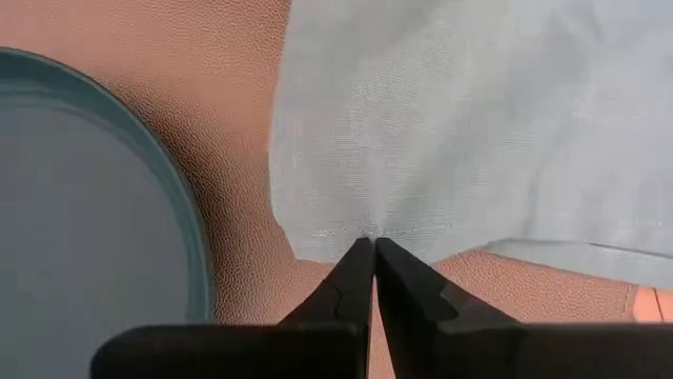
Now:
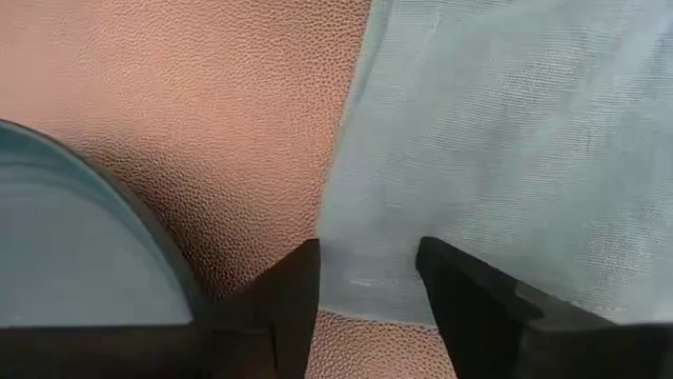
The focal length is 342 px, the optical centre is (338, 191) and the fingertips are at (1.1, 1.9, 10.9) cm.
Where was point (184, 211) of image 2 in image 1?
[184, 140]
